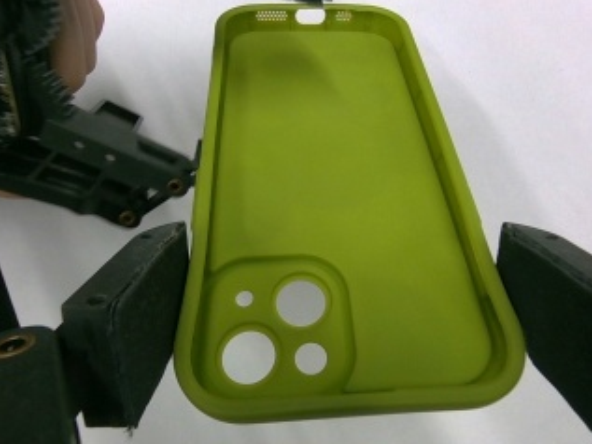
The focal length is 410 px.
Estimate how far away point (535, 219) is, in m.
0.213
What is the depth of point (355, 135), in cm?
12.1
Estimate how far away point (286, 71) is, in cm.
14.6
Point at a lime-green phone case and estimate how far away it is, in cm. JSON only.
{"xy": [335, 222], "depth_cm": 9.8}
